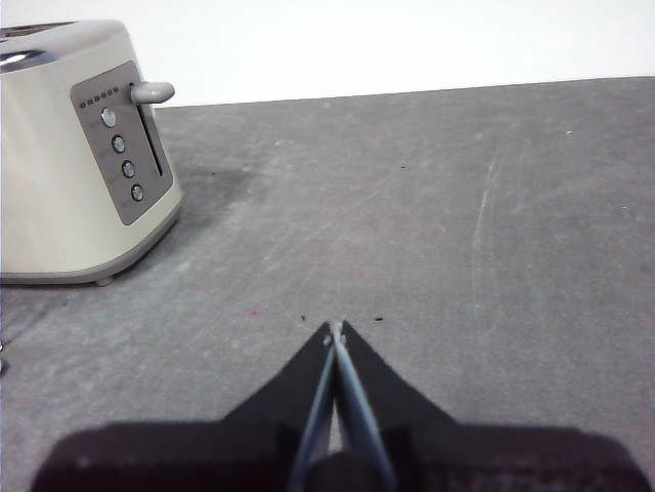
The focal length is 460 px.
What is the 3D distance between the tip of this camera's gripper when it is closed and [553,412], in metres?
0.17

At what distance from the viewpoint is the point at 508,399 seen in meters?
0.25

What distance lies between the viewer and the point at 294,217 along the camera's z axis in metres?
0.43

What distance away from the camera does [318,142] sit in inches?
23.25

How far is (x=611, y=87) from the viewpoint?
63.2cm

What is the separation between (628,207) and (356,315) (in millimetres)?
251

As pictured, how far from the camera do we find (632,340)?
268 mm

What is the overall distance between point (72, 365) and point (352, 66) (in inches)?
22.66

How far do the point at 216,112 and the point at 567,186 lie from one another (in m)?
0.54

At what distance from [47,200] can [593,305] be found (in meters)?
0.37

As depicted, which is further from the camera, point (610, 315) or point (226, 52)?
point (226, 52)

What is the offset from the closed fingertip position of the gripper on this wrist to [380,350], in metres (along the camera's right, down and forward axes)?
(0.027, 0.036, 0.162)

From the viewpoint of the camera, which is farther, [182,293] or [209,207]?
[209,207]

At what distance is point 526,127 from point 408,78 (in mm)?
227

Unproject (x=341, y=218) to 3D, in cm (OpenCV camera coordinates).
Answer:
(0.5, -2.4, 42.4)

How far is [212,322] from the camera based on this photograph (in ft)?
1.06

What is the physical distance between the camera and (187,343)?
1.009 feet

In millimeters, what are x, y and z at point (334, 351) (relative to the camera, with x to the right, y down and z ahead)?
(0, 25, 109)

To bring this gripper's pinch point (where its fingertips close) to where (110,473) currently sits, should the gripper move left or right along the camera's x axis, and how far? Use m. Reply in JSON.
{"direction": "left", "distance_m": 0.027}

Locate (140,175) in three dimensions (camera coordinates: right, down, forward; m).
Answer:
(-0.158, -0.056, 0.375)

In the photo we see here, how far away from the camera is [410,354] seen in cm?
28.0

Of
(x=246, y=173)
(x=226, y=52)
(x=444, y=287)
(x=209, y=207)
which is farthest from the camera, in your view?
(x=226, y=52)

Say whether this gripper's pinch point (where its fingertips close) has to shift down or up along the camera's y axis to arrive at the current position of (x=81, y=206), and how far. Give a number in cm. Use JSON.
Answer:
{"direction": "up", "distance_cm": 5.7}

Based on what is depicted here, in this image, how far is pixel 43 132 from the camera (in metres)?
0.30

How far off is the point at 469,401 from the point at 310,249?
7.28 inches

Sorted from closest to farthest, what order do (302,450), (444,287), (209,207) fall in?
(302,450) → (444,287) → (209,207)

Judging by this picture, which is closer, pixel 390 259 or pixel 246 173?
pixel 390 259
